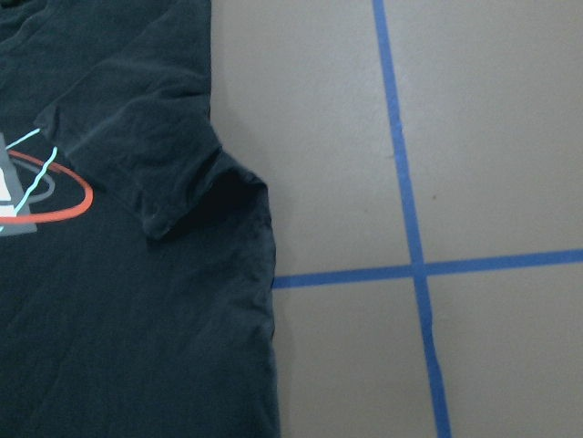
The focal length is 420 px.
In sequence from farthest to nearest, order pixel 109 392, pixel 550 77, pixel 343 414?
pixel 550 77 → pixel 109 392 → pixel 343 414

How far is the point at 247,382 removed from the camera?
0.31 m

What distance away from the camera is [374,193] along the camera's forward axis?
343 millimetres

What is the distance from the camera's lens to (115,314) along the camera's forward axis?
1.107 ft

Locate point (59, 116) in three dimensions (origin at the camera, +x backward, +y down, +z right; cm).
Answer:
(-40.1, -9.7, -22.2)

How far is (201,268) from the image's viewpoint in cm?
34.1

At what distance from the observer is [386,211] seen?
33.8 cm

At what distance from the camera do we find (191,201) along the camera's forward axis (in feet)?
1.12

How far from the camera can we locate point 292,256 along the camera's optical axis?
338 millimetres

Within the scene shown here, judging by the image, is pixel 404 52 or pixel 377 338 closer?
pixel 377 338

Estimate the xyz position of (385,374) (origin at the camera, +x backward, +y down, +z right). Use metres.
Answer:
(-0.306, 0.114, 0.068)

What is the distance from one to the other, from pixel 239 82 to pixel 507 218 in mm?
257

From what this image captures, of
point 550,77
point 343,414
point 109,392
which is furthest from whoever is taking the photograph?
point 550,77

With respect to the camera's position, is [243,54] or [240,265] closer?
[240,265]

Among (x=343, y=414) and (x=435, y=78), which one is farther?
(x=435, y=78)

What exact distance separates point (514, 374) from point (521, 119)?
19.9 cm

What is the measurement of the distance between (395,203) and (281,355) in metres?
0.15

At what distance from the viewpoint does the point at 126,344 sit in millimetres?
331

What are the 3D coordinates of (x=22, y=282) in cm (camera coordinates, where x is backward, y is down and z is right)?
(-35.7, 5.5, -23.0)

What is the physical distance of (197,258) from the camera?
34.4 cm

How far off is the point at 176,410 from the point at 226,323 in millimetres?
72

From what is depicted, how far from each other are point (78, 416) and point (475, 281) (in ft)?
1.04

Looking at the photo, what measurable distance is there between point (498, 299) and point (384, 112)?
174 mm
